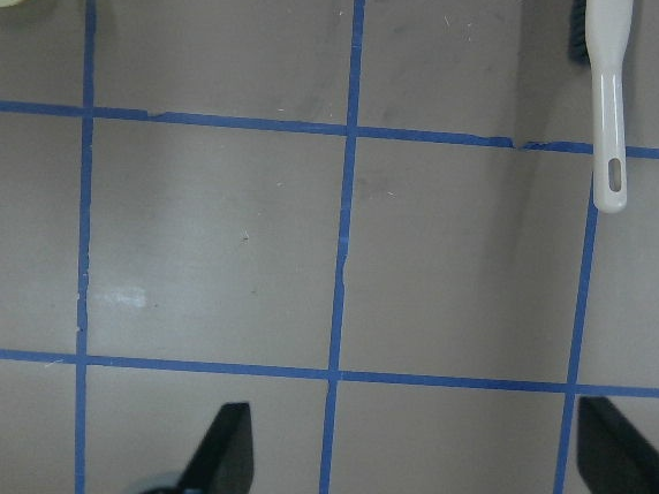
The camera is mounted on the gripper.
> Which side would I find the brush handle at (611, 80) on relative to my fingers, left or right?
My answer: right.
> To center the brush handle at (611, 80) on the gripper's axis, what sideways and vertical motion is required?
It's 18.6 cm to the right and 14.4 cm up.
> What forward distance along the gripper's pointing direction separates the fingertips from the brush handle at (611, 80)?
Approx. 30.5 cm.
